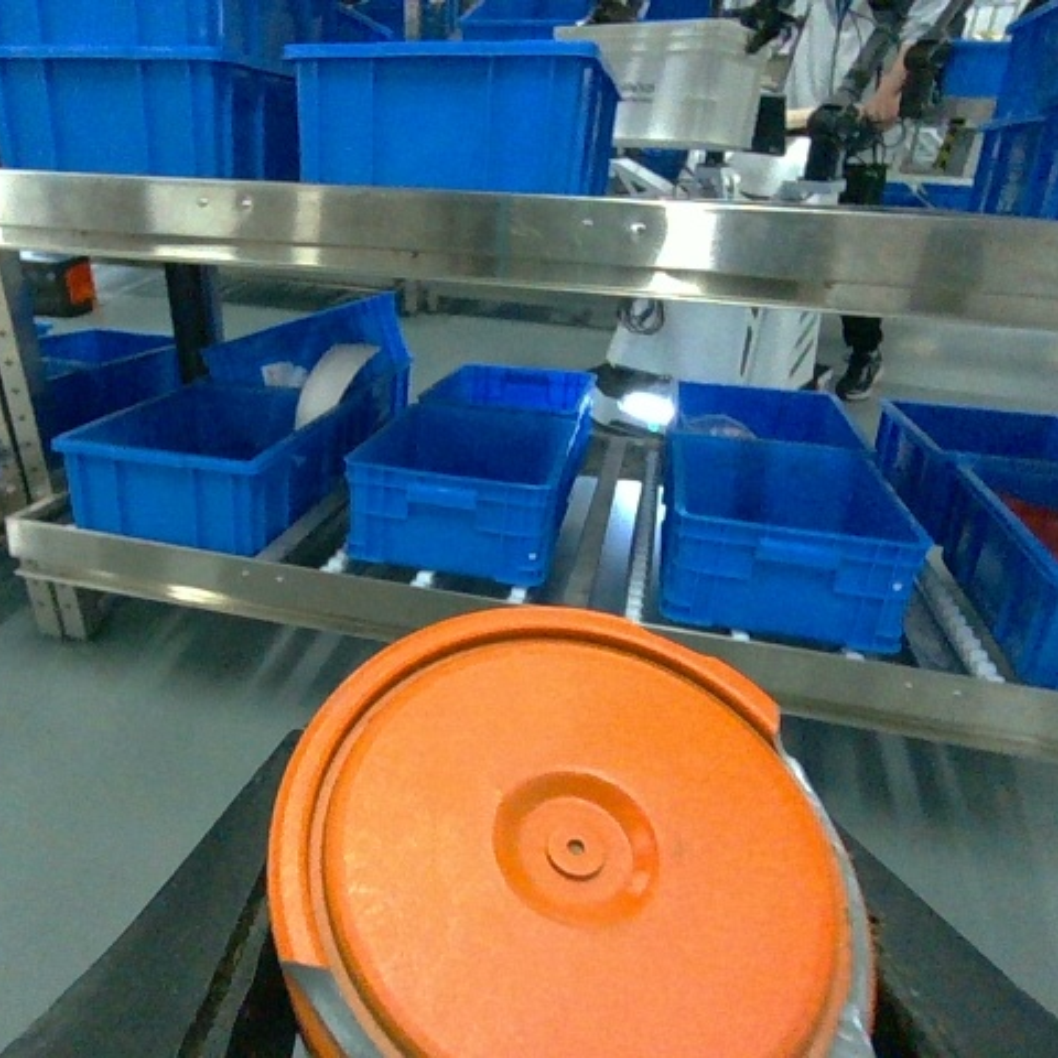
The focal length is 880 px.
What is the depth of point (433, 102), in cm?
101.2
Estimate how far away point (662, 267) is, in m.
1.001
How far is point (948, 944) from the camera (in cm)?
6.5
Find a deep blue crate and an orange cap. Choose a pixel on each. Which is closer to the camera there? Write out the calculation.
Deep blue crate: pixel (514, 115), depth ≈ 99.5 cm
Orange cap: pixel (549, 838), depth ≈ 6.7 cm
Depths: 6.7 < 99.5
Closer: orange cap
